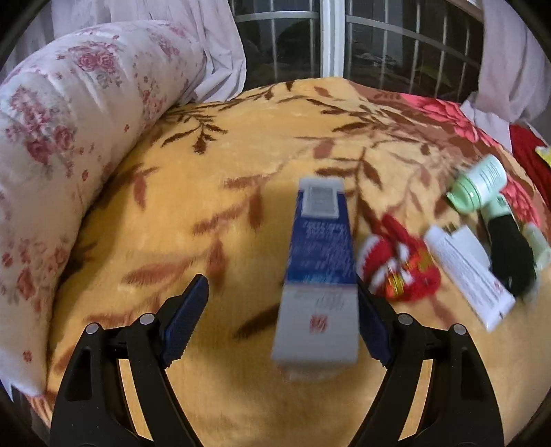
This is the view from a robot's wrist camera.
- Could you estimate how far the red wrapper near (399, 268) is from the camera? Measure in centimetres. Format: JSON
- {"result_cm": 11.0}
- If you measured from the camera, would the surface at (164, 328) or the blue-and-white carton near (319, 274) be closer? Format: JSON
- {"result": "surface at (164, 328)"}
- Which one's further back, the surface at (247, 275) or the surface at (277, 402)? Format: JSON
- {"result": "surface at (247, 275)"}
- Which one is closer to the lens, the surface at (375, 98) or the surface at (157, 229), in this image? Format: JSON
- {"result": "surface at (157, 229)"}
